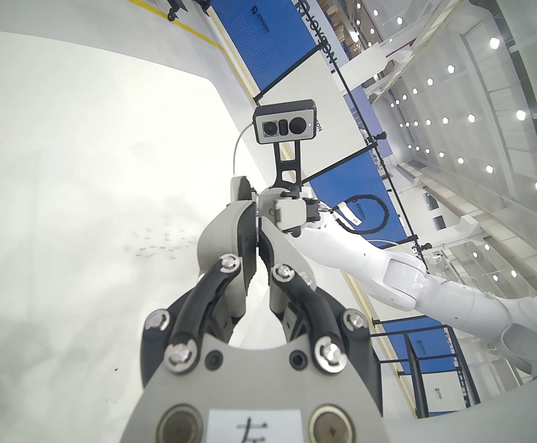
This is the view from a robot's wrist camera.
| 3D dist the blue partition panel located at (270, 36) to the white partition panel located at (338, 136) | 1.522 metres |
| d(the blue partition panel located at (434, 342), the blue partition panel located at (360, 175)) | 2.603 metres |
